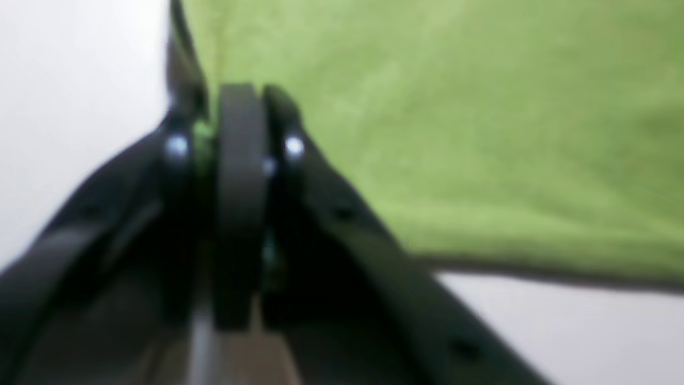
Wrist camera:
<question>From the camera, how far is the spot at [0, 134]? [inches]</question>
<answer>4.6</answer>
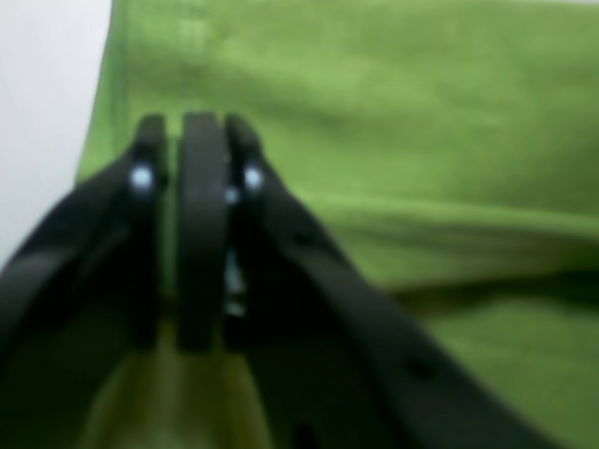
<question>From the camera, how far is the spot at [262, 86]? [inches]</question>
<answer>6.1</answer>
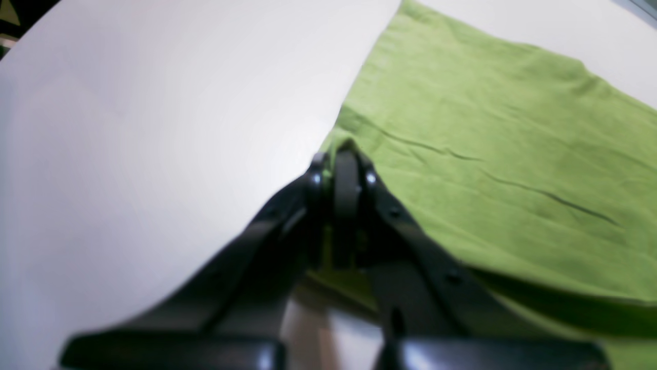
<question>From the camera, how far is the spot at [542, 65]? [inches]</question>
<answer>9.9</answer>
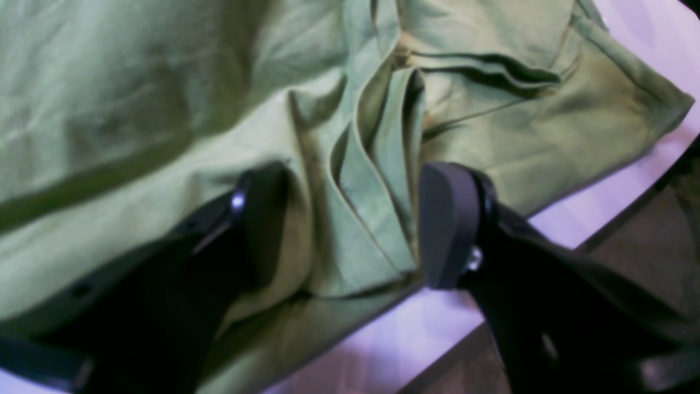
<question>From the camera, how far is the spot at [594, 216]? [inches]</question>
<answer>7.8</answer>
